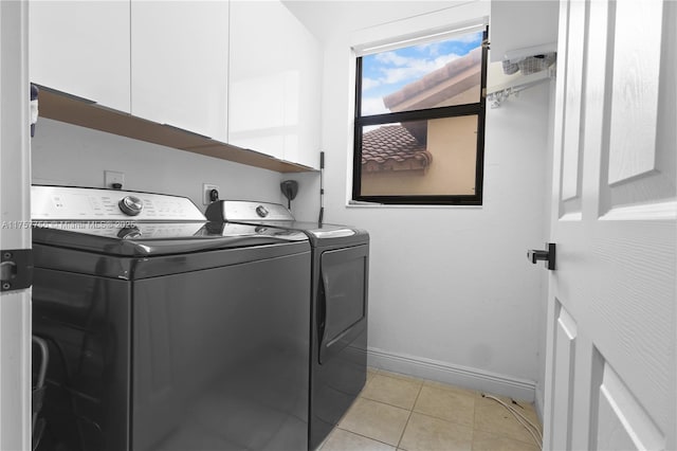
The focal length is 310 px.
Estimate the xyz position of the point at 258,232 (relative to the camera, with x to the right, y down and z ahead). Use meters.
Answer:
(-0.30, 0.03, 1.20)

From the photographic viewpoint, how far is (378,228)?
233cm

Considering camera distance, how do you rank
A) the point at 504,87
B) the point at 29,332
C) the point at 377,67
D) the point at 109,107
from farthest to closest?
the point at 377,67 → the point at 504,87 → the point at 109,107 → the point at 29,332

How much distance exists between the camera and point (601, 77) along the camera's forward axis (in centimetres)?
54

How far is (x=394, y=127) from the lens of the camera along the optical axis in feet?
8.07

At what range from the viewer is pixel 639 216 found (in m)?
0.36

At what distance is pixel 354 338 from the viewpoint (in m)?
1.86

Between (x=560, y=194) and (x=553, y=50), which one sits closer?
(x=560, y=194)

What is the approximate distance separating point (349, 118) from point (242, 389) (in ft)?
6.57

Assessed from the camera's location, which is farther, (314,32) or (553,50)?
(314,32)

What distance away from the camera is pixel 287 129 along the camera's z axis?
2047mm

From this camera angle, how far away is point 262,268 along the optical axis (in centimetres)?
105

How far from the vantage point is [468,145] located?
7.31 feet

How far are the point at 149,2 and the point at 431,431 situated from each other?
7.53 feet

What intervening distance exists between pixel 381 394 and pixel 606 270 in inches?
71.3

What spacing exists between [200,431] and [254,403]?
0.72 feet

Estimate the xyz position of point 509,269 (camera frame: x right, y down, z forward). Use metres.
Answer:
(1.07, 0.27, 1.96)

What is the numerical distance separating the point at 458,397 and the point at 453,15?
2.45 metres

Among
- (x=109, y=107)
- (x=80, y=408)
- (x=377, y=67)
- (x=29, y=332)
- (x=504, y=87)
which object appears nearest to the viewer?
(x=29, y=332)

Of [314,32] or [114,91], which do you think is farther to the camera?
[314,32]

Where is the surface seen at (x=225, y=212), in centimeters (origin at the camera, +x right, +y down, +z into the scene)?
(-65, -8, 182)

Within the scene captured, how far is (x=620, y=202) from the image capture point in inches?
17.6

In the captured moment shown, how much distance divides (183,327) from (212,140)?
102 centimetres
